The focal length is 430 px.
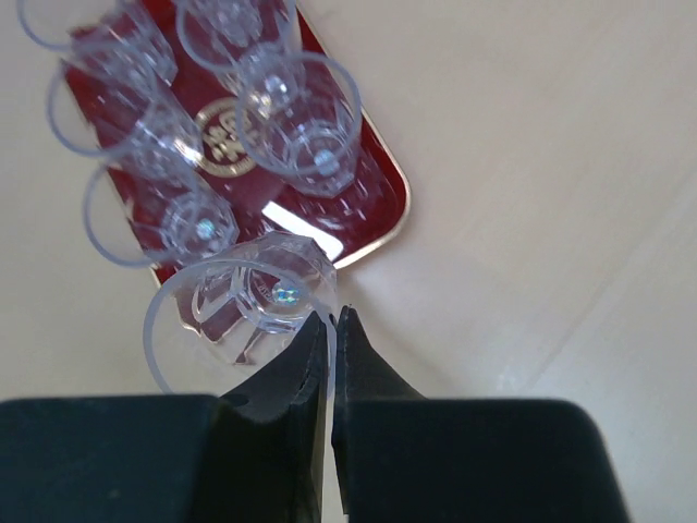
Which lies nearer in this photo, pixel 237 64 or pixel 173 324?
pixel 173 324

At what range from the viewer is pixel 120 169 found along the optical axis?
0.297 m

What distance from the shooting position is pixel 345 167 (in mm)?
267

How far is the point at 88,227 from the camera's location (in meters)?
0.299

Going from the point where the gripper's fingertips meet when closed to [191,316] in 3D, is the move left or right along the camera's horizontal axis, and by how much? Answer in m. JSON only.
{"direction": "left", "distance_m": 0.077}

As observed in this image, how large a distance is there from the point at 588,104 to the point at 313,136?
0.566 ft

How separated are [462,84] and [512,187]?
75 millimetres

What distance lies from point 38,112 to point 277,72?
0.618ft

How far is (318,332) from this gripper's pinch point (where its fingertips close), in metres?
0.032

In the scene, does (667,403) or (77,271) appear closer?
(667,403)

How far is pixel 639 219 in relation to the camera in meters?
0.252

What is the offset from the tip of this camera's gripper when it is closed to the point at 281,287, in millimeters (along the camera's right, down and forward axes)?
(-27, -9, 50)

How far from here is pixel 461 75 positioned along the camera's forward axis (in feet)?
0.908

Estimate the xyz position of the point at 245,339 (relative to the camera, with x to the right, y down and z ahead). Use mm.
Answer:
(-53, 37, 215)

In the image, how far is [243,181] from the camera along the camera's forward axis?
0.286 m

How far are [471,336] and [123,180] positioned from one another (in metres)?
0.254

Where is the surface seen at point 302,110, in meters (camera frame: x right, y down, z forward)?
(-0.031, -0.100, 0.278)

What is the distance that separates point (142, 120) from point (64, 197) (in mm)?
80

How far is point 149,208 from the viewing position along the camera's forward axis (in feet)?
0.951

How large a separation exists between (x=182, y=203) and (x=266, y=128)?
7.5 centimetres

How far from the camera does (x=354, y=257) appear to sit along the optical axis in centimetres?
26.2

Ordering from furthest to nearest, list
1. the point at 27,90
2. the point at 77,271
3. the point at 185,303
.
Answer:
1. the point at 27,90
2. the point at 77,271
3. the point at 185,303

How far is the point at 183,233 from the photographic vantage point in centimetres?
28.1

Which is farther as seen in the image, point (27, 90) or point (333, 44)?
point (27, 90)

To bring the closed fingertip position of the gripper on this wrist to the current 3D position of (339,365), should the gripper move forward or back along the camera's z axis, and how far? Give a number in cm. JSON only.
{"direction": "back", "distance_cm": 5.4}

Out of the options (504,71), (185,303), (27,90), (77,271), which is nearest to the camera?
(185,303)

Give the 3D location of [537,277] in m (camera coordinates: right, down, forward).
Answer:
(0.111, 0.008, 0.256)
